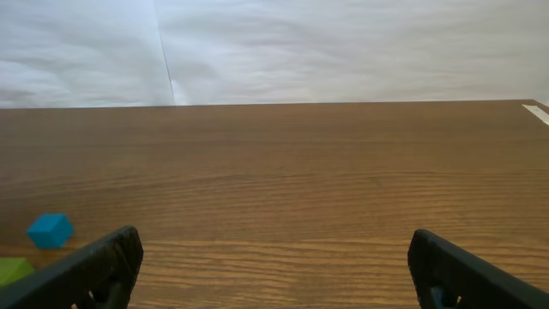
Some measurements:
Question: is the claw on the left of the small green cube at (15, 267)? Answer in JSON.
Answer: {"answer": false}

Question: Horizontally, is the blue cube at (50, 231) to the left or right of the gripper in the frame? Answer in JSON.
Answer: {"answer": "left"}

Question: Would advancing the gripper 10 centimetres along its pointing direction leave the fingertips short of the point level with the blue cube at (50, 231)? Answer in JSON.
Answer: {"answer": true}

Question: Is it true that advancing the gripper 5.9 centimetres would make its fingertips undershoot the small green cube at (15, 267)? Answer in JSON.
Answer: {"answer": true}

